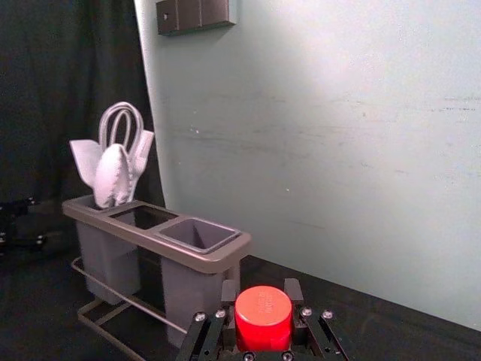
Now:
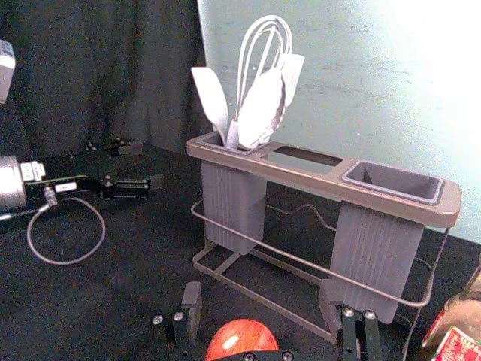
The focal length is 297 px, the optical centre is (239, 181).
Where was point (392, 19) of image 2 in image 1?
[302, 92]
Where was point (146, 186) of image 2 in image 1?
[39, 242]
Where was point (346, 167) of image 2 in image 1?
[171, 223]
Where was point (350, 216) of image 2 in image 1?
[166, 267]
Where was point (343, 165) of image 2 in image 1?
[171, 222]
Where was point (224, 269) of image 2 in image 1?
[103, 321]
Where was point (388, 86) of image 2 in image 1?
[306, 147]
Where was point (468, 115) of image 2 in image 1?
[373, 172]
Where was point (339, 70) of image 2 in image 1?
[266, 133]
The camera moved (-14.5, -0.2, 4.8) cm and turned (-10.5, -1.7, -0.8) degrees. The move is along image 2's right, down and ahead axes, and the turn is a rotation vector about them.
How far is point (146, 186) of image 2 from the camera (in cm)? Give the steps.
In image 1: (39, 242)
Lens distortion: small
With the camera's turn undone = (39, 242) rotated by (10.5, 1.7, 0.8) degrees = (55, 184)
Disparity in x = 55 - 146 = -91 px
Pixels from centre = 55 - 239 = -184 px
Depth = (focal length * move right - pixels from centre * move ahead) / disparity = (297 * (-14.5) - (-184) * 4.8) / (-91) = (-4306.5 - (-883.2)) / (-91) = -3423.3 / (-91) = 37.6 cm
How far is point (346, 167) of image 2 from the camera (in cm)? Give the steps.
In image 1: (171, 223)
Lens distortion: small
With the camera's turn undone = (171, 223) rotated by (10.5, 1.7, 0.8) degrees = (181, 167)
Disparity in x = 181 - 346 = -165 px
Pixels from centre = 181 - 239 = -58 px
Depth = (focal length * move right - pixels from centre * move ahead) / disparity = (297 * (-14.5) - (-58) * 4.8) / (-165) = (-4306.5 - (-278.4)) / (-165) = -4028.1 / (-165) = 24.4 cm
